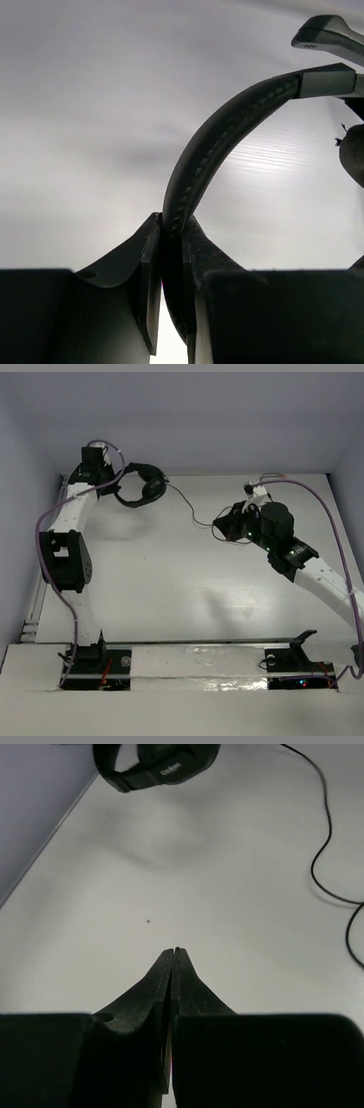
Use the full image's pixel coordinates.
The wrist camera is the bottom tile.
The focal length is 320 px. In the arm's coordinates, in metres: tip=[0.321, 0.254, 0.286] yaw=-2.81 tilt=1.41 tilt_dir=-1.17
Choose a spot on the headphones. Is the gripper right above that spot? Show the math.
Headphones: at (164, 752)
Where the gripper would land: (272, 1038)
Offset right in the image ≈ -0.039 m
Offset up in the image ≈ 0.249 m
Image right, in the arm's axes = (cos(yaw), sin(yaw)) = (cos(-2.81), sin(-2.81)) = (-0.946, -0.326)
Image up, in the arm's axes = (-sin(yaw), cos(yaw)) = (0.326, -0.946)
Move = offset right · image right + offset up · image up = -0.039 · (-0.946, -0.326) + 0.249 · (0.326, -0.946) = (0.118, -0.223) m
Target = tip + move = (0.321, 0.254) + (0.118, -0.223) = (0.439, 0.031) m
Length of the move = √(0.118² + (-0.223)²) = 0.252 m
Lined up (within 0.02 m)? 0.252 ≥ 0.02, so no
